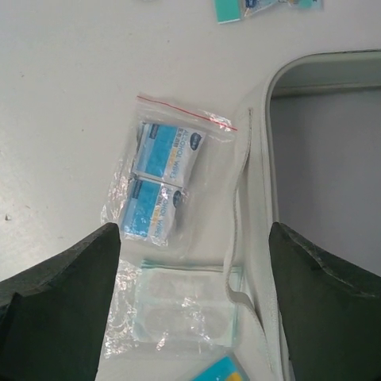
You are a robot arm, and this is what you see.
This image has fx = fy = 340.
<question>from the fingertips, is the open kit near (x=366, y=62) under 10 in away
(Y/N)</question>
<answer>Y</answer>
